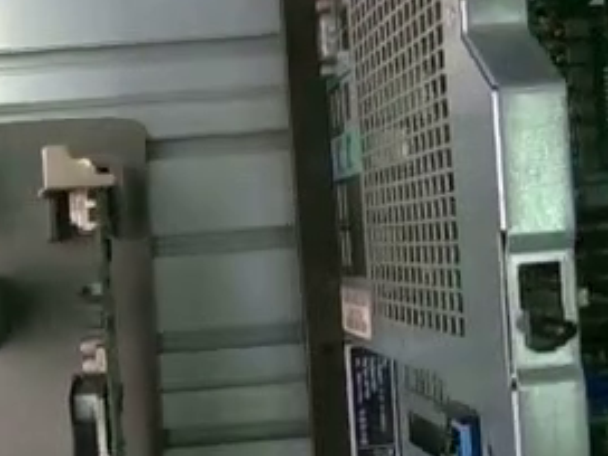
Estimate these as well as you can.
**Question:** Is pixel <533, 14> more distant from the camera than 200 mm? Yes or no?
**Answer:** yes

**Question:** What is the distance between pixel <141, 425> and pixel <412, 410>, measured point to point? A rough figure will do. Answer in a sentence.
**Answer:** Between pixel <141, 425> and pixel <412, 410>, the distance is 107 mm.

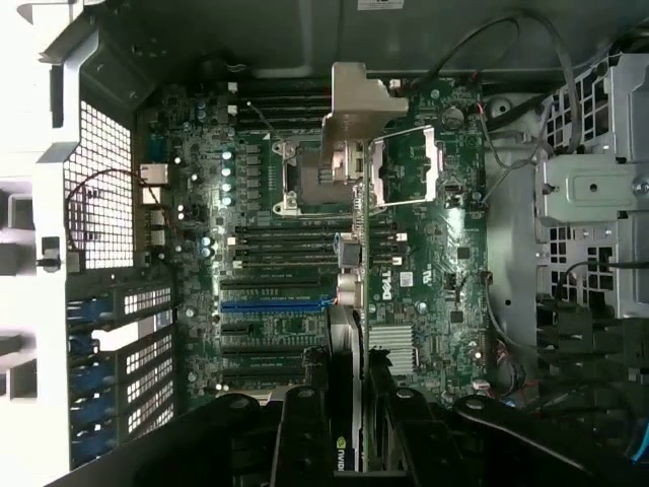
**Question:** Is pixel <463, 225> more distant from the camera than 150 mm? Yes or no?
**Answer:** yes

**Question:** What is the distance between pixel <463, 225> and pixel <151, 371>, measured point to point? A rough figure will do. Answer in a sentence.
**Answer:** Between pixel <463, 225> and pixel <151, 371>, the distance is 293 mm.

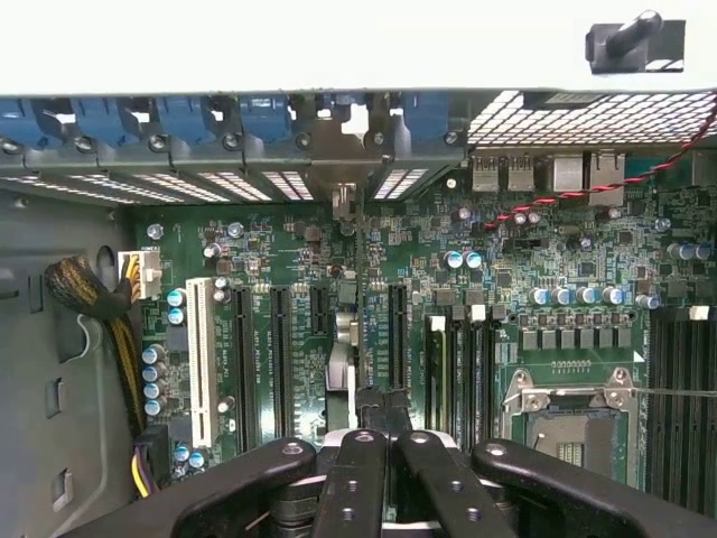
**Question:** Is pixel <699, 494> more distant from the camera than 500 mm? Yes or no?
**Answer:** no

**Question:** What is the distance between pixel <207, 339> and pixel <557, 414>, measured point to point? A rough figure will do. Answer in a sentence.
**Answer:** Between pixel <207, 339> and pixel <557, 414>, the distance is 191 mm.

